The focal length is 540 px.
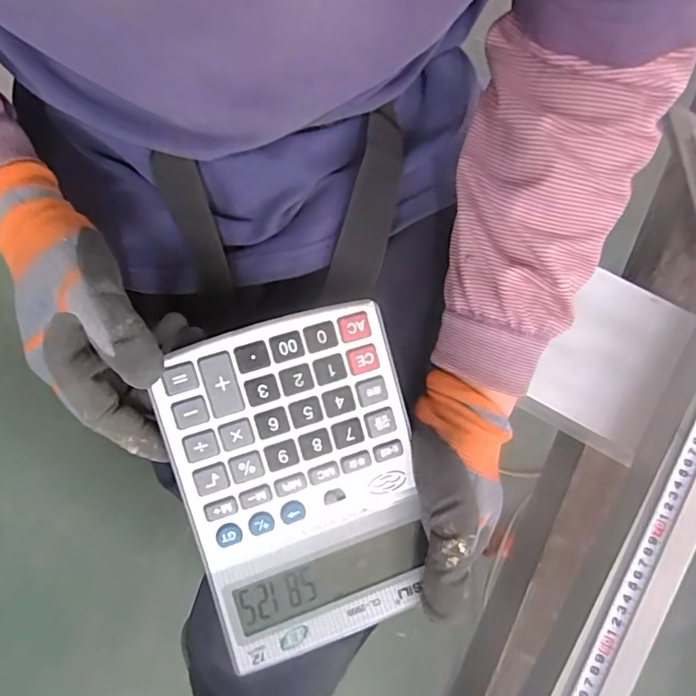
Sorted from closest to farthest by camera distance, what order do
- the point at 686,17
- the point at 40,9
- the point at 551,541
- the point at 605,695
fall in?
the point at 40,9, the point at 686,17, the point at 605,695, the point at 551,541

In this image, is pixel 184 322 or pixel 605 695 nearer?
pixel 184 322

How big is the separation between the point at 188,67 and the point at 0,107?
138 mm

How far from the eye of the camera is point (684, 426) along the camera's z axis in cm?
46.0

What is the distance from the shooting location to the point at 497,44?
1.090 feet

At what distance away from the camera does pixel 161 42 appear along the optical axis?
25.2 cm

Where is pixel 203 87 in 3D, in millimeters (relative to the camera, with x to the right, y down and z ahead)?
(-72, -127, 273)

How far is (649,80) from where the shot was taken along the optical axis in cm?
29.5

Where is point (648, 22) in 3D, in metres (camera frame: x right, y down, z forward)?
(0.139, -0.150, 0.269)

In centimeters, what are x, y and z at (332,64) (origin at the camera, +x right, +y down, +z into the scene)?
(-0.9, -14.1, 28.2)

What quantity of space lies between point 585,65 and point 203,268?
0.819ft

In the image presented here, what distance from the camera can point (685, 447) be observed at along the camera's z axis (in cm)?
45.4

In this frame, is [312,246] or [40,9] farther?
[312,246]

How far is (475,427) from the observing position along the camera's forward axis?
333mm

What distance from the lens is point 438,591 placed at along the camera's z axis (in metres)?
0.32

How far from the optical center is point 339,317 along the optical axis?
1.103 feet

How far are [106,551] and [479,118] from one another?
95.4cm

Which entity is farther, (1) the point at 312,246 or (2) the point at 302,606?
(1) the point at 312,246

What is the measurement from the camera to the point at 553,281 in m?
0.33

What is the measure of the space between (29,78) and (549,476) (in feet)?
1.84

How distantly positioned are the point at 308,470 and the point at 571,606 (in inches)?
10.85

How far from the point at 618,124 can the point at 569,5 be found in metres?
0.07

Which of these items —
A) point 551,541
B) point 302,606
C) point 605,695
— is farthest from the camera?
point 551,541
